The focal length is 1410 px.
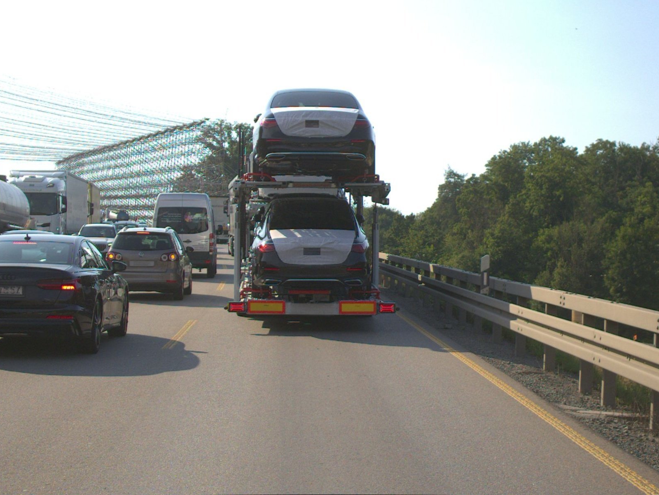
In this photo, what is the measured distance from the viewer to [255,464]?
9.31 meters

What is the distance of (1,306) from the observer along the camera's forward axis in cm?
1586

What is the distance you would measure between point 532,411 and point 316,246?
8838mm

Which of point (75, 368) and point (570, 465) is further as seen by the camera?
point (75, 368)

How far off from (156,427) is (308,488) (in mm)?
2833

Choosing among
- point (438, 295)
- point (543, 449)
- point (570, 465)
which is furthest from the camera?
point (438, 295)

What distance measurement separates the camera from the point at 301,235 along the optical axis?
21019 mm

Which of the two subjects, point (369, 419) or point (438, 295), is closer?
point (369, 419)

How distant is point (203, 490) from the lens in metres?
8.38

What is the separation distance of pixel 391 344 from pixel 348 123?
3.47 meters

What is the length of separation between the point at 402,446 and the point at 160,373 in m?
5.52

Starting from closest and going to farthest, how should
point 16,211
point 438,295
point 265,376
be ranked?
point 265,376, point 438,295, point 16,211

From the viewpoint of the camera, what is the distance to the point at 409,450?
394 inches

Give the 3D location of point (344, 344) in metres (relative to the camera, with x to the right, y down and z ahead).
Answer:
(0.21, 1.31, 19.25)

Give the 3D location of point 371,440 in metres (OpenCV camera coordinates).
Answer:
(0.31, 1.39, 10.27)

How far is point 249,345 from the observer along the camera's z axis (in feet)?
61.6

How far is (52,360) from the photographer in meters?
16.2

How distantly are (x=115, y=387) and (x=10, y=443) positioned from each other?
357 centimetres

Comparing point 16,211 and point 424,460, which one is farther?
point 16,211

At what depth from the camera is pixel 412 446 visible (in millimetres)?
10146

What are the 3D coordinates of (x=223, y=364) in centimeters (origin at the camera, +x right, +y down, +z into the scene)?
(-122, 133, 1626)

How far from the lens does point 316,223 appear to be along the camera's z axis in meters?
21.0

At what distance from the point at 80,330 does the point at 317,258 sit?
5.54 m
